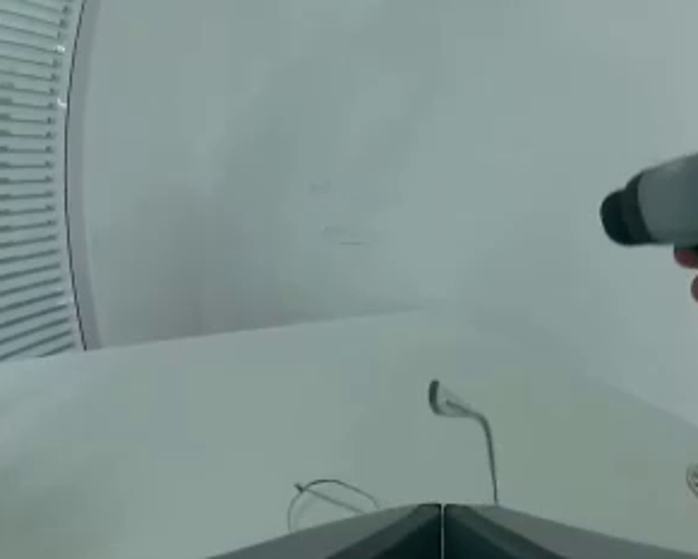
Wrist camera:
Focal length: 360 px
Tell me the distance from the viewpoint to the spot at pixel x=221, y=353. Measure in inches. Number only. 18.4
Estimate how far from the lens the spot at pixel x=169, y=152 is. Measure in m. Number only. 0.727
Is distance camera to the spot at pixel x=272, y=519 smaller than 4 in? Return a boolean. false
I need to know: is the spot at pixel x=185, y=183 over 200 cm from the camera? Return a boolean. false
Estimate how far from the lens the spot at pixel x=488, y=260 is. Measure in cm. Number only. 63.3
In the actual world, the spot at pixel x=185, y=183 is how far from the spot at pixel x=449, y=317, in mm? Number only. 620
